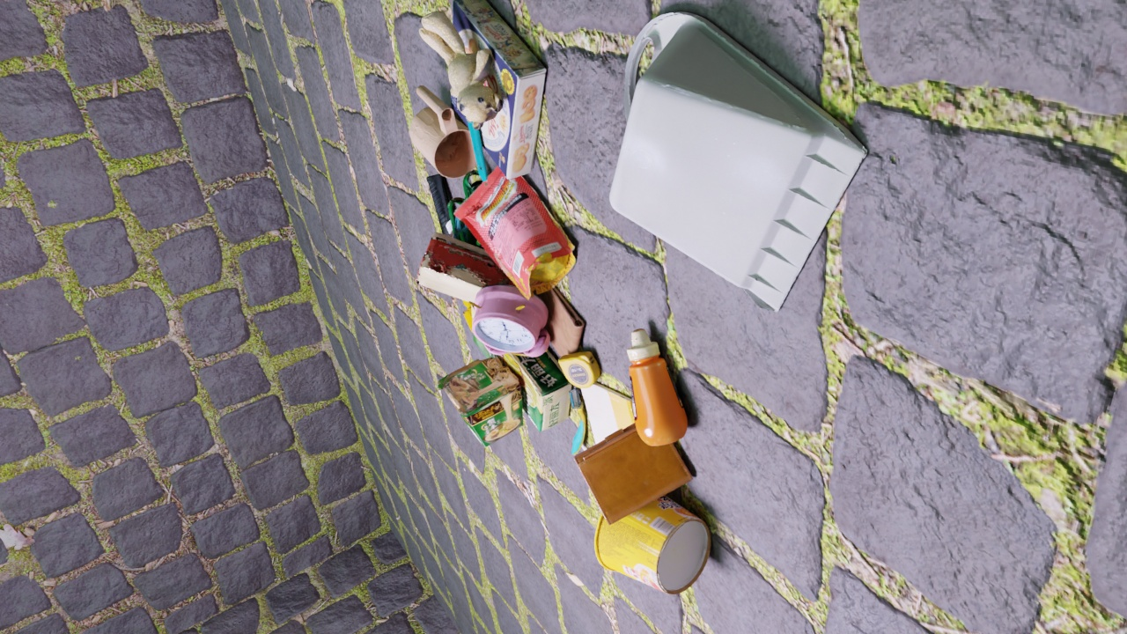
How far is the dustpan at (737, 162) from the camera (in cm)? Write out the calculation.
Opposite edges: (625, 62), (841, 200)
Actual size ≈ 25.2 cm
Apparent size = sqrt((841 - 625)^2 + (200 - 62)^2) = 256 px
Focal length ≈ 810 px
Depth = focal length * actual size / apparent size = 810 * 25.2 / 256 = 79.7 cm
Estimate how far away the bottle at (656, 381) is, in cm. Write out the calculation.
Opposite edges: (632, 331), (669, 444)
Actual size ≈ 15.3 cm
Apparent size = sqrt((669 - 632)^2 + (444 - 331)^2) = 119 px
Depth = focal length * actual size / apparent size = 810 * 15.3 / 119 = 104.1 cm
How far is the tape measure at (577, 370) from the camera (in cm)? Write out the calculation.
Opposite edges: (568, 354), (588, 387)
Actual size ≈ 5.9 cm
Apparent size = sqrt((588 - 568)^2 + (387 - 354)^2) = 39 px
Depth = focal length * actual size / apparent size = 810 * 5.9 / 39 = 122.5 cm
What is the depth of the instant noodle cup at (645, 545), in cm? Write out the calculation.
Opposite edges: (594, 545), (711, 545)
Actual size ≈ 16.3 cm
Apparent size = 711 - 594 = 117 px
Depth = focal length * actual size / apparent size = 810 * 16.3 / 117 = 112.8 cm
